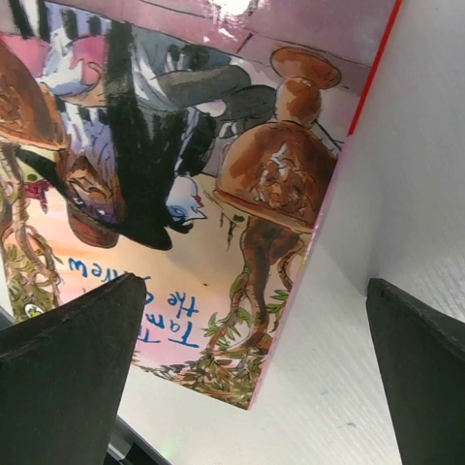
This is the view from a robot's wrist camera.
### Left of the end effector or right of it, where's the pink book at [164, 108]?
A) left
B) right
A) left

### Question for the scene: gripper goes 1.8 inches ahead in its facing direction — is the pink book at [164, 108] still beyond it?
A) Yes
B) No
B) No

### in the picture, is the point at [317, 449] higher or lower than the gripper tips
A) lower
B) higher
A) lower

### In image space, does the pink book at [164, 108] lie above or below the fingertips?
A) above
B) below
A) above

